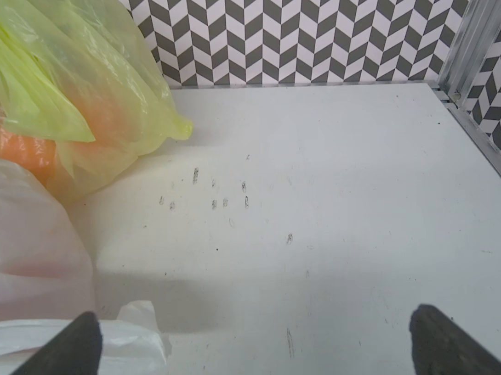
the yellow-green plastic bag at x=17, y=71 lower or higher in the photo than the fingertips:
higher
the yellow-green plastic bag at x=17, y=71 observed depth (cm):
20.5
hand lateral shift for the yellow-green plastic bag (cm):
left 14.9
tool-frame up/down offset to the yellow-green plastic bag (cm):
up 3.9
